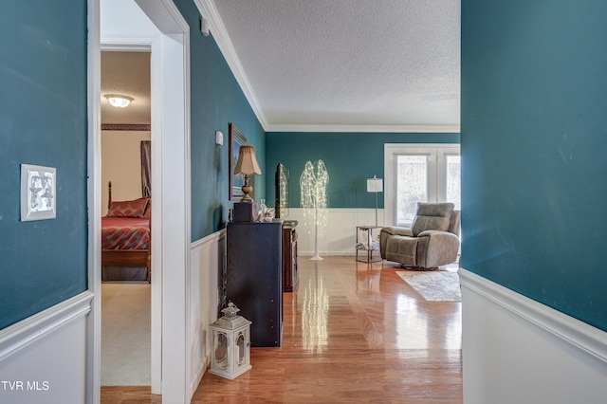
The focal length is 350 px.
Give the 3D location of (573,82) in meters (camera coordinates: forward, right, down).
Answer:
(0.87, 0.66, -0.29)

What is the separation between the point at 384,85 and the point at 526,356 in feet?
12.8

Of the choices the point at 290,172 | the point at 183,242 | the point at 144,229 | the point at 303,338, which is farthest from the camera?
the point at 290,172

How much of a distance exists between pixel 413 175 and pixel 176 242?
6.01 meters

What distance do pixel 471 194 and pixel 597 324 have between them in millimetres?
705

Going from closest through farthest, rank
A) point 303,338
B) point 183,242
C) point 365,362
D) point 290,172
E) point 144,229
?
point 183,242 < point 365,362 < point 303,338 < point 144,229 < point 290,172

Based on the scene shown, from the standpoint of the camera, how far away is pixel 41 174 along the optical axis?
2.75 feet

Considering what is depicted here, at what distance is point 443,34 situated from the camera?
9.86 ft

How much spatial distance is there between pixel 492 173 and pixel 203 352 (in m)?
2.09

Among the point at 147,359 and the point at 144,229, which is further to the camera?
the point at 144,229

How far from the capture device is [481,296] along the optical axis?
1.36 m

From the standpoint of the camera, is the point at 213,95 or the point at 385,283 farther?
the point at 385,283

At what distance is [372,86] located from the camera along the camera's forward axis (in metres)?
4.48

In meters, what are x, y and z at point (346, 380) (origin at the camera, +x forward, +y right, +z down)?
(2.26, 0.28, 1.14)

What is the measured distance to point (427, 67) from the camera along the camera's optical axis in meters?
3.81

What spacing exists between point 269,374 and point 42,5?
2.25m

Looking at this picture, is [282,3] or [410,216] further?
[410,216]

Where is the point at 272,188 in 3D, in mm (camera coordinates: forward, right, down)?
(7109, -620, -277)

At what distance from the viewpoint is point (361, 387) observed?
2.18 meters

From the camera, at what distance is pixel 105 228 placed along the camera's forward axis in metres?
4.86

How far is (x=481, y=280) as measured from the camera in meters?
1.35

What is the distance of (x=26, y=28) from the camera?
0.80 meters

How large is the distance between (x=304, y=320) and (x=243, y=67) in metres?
2.69
